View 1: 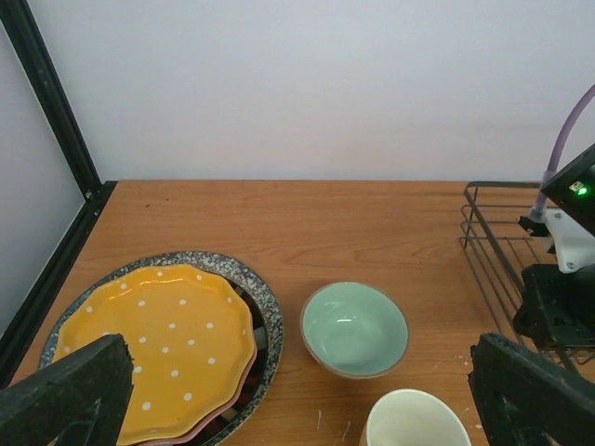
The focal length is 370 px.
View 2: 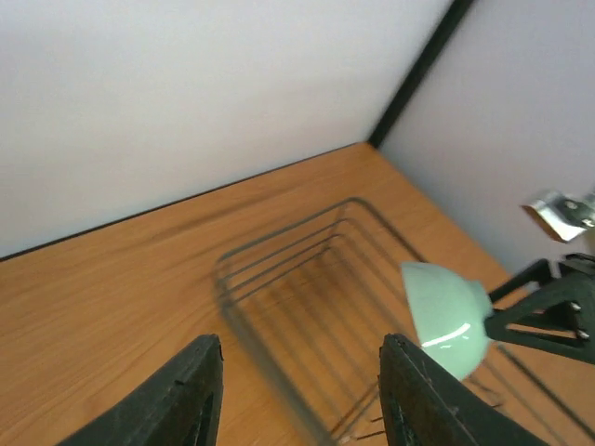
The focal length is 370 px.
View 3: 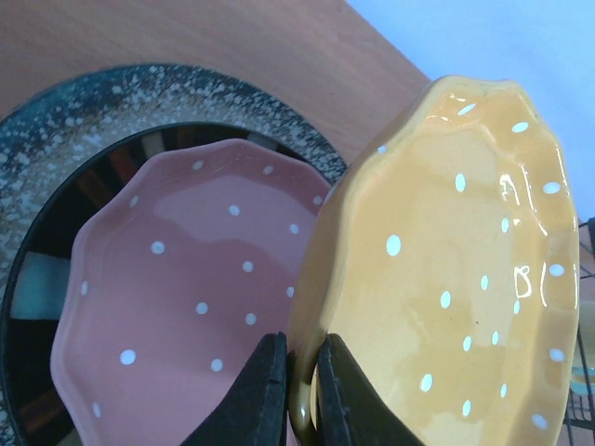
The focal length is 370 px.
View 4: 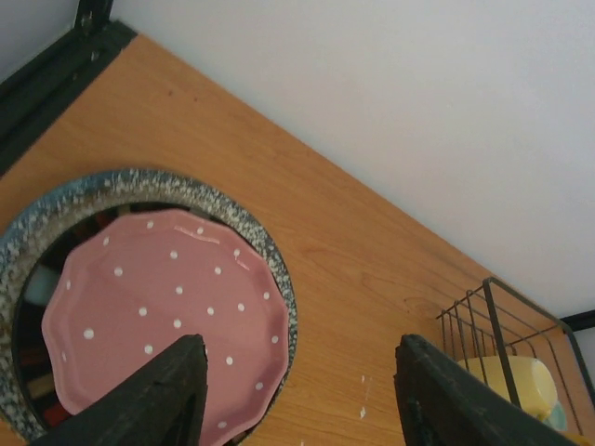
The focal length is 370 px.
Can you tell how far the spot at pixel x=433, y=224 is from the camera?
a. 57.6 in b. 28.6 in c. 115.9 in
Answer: b
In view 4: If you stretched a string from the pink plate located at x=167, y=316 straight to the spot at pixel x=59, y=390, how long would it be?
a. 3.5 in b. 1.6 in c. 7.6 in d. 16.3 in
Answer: a
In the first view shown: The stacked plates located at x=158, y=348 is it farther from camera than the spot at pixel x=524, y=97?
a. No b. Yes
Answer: a
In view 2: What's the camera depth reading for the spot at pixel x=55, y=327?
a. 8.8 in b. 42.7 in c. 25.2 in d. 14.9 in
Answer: d
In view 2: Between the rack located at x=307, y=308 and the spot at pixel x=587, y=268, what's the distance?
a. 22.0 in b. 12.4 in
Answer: b
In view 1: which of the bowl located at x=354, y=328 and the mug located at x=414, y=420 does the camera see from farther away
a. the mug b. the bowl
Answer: b
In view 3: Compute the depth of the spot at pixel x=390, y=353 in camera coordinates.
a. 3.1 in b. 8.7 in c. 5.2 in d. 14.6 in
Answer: c
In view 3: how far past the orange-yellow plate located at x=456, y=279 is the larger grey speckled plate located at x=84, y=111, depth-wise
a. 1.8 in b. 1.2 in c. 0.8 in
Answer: a
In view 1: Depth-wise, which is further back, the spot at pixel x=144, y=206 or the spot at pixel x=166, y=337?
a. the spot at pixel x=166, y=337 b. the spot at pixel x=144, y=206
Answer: b
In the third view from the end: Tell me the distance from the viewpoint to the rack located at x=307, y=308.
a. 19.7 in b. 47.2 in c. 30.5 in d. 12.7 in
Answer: a
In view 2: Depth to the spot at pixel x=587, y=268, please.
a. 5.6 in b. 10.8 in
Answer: b
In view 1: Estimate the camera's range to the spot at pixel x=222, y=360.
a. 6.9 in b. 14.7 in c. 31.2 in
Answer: b
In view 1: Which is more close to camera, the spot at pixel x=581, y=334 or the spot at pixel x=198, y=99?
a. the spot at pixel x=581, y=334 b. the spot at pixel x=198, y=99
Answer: a
